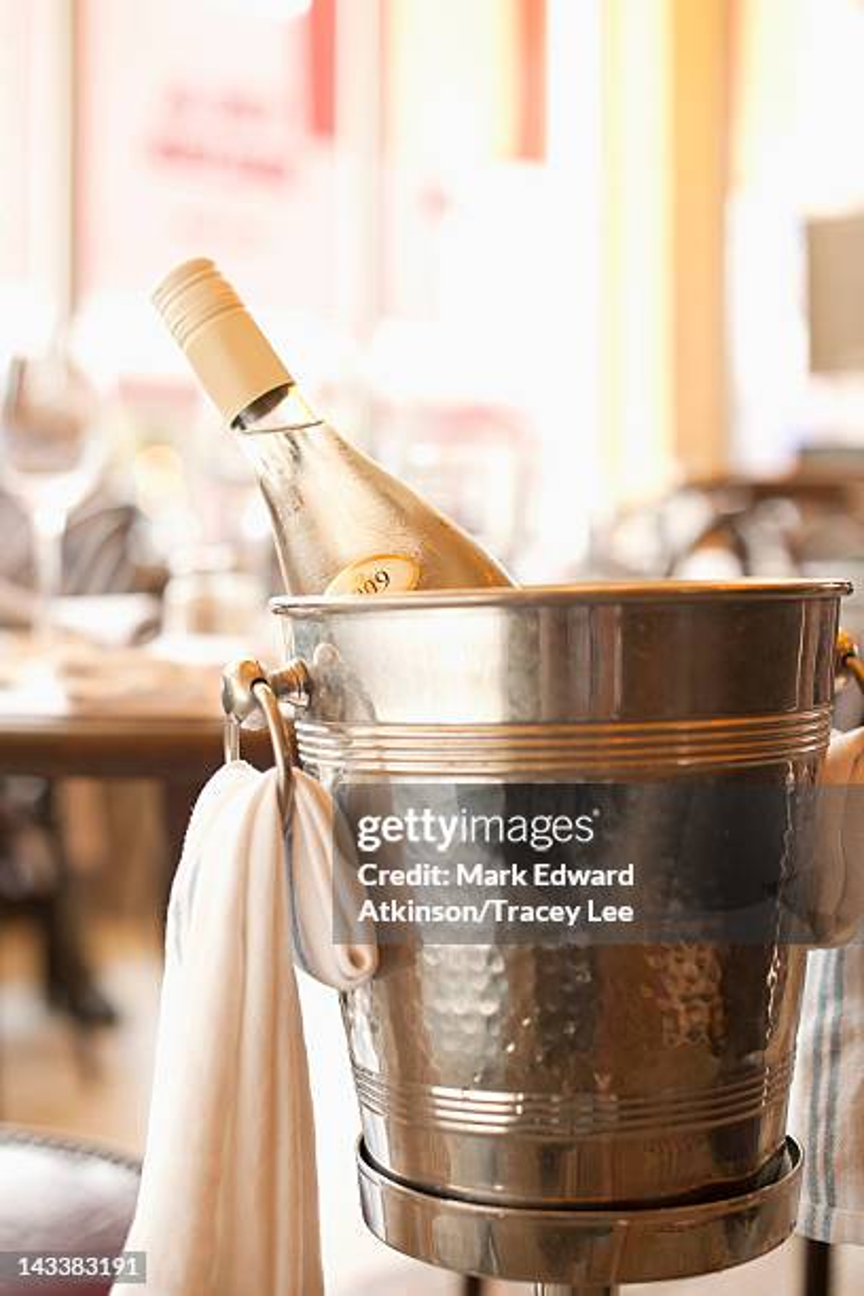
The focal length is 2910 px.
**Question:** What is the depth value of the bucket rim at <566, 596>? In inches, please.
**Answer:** 39.8

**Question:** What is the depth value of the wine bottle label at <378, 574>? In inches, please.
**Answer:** 49.1

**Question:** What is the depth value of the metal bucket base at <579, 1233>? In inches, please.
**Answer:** 41.2

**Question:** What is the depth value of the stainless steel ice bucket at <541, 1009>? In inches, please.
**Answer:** 40.9

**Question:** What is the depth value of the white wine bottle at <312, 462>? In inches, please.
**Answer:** 52.7

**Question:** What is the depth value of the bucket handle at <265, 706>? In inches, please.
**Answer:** 41.3

